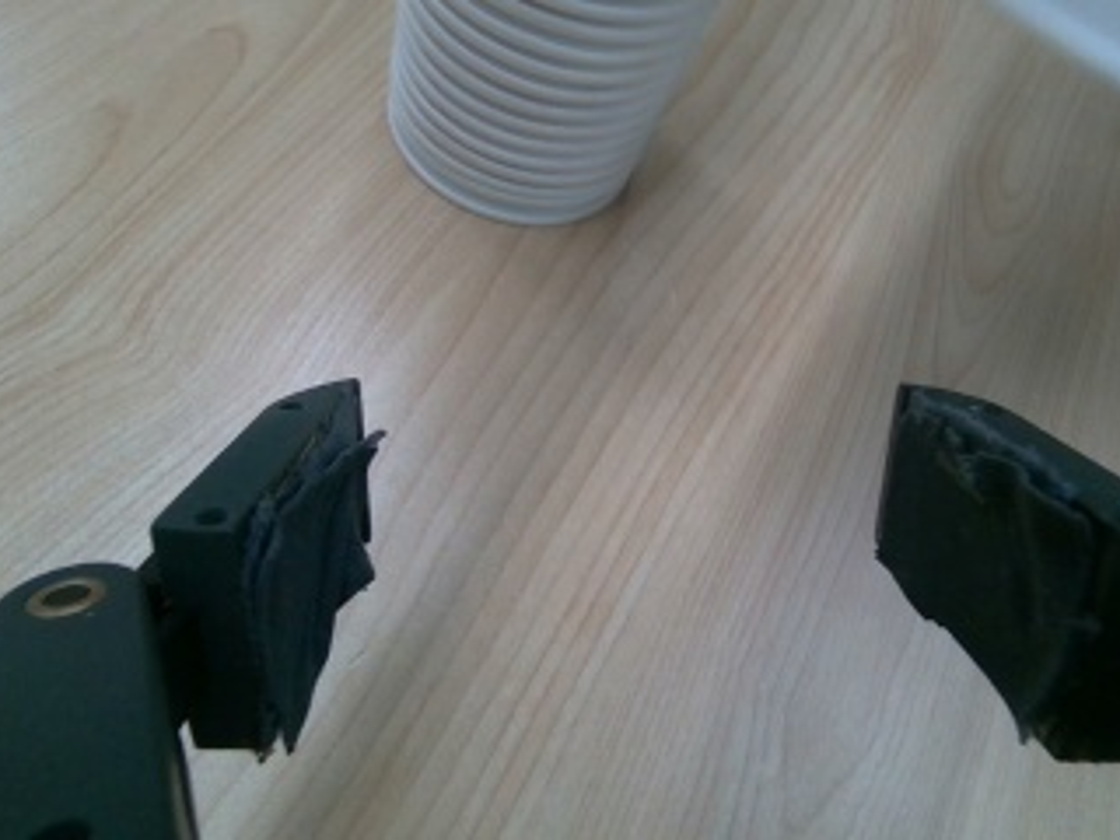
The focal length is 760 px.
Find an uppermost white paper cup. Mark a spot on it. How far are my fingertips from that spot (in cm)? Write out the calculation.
Where the fingertips would meet: pixel (616, 433), depth ≈ 11.2 cm
Uppermost white paper cup: pixel (530, 82), depth ≈ 16.5 cm
Forward = object depth − fingertip depth = 16.5 − 11.2 = 5.3 cm
Right of the fingertips ≈ -1.4 cm
Down from the fingertips ≈ -7.6 cm
Distance = √(forward² + right² + down²) = √(5.3² + (-1.4)² + (-7.6)²) = 9.4 cm
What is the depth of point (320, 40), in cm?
21.5
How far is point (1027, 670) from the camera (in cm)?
7.1
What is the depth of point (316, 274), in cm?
18.3
